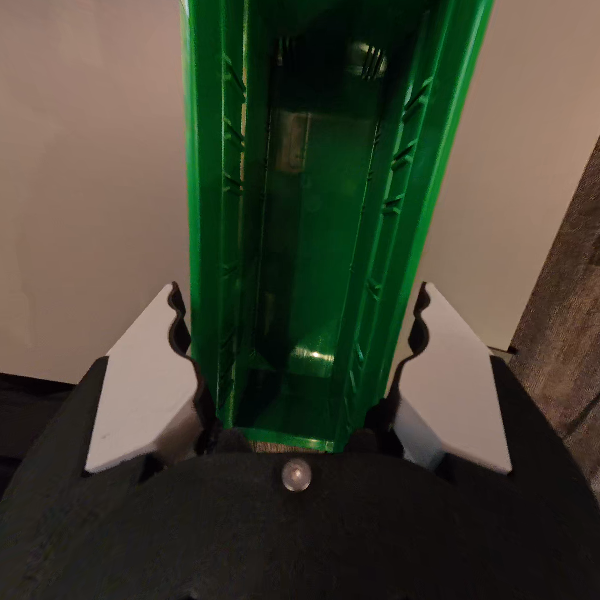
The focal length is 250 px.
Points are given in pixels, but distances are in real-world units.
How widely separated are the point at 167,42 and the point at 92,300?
272 mm

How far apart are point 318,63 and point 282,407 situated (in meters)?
0.256

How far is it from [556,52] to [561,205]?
121 mm

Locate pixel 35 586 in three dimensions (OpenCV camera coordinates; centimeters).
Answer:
(-4.1, 4.5, 3.9)

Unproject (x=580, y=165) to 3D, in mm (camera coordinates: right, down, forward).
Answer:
(250, -120, 225)

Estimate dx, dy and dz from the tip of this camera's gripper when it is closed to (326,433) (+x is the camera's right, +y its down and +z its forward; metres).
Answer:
(0.021, 0.124, 0.053)

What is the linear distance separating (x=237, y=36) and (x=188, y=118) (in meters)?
0.059

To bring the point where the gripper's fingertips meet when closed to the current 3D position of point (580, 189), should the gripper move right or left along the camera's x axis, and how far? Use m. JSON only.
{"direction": "right", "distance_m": 0.899}

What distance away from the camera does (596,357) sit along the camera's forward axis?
0.978 m

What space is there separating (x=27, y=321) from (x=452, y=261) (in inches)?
19.77

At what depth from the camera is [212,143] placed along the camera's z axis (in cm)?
11.5

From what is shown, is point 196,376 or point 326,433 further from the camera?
point 326,433

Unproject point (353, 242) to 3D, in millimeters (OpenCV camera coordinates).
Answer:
(43, -46, 199)

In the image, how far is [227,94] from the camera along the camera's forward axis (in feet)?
0.396

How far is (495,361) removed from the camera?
8.0 cm

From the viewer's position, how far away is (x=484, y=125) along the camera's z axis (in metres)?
0.221

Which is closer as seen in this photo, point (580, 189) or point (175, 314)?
point (175, 314)

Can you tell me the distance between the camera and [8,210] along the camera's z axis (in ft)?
0.898

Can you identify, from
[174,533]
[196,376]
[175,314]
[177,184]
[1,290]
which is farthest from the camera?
[1,290]

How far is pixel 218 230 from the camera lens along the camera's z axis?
0.131 metres

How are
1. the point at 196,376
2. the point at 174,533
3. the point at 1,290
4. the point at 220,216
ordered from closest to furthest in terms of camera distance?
the point at 174,533 → the point at 196,376 → the point at 220,216 → the point at 1,290

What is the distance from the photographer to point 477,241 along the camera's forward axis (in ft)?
0.820

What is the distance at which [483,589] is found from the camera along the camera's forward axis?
37mm

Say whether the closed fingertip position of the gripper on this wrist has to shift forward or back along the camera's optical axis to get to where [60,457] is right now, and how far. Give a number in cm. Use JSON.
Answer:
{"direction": "back", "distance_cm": 9.7}

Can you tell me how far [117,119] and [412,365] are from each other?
0.328m

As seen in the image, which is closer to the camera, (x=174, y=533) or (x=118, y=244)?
(x=174, y=533)

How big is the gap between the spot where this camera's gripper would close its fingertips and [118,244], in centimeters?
24.0
